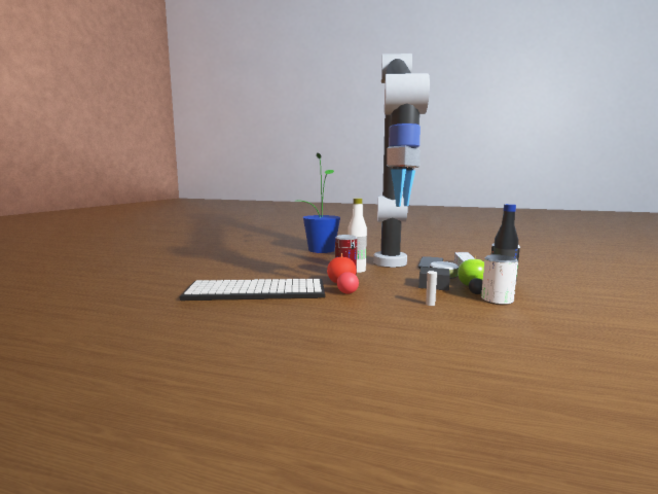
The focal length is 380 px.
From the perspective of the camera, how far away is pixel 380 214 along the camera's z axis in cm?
125.5

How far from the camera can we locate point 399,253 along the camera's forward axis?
130.1cm

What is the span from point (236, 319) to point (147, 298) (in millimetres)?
286

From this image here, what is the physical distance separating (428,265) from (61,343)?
101.4cm

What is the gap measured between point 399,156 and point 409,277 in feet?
1.392

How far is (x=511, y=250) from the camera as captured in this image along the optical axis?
100.5cm

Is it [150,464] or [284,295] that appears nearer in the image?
[150,464]

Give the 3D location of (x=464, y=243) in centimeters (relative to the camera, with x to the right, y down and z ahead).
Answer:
(60.6, -1.6, 171.1)

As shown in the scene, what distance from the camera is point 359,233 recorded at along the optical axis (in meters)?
1.190

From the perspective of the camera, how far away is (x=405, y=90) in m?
0.841

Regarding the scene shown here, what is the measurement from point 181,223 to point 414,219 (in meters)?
1.475

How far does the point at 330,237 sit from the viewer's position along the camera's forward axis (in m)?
1.480

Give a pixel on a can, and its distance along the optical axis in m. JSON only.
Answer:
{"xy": [499, 279], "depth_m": 0.910}

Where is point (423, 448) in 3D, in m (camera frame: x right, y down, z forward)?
(0.110, 0.234, 0.445)

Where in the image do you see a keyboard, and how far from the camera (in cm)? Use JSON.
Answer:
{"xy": [254, 289], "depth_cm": 98.5}

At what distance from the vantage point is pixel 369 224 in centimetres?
228.1

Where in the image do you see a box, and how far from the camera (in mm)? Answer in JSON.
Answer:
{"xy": [441, 278], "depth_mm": 1029}

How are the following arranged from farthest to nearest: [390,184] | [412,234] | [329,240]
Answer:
[412,234]
[329,240]
[390,184]

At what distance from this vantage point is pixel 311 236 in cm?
148.3

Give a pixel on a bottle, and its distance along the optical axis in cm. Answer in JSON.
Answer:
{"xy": [359, 233], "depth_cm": 119.0}

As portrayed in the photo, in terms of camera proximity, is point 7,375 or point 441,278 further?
point 441,278
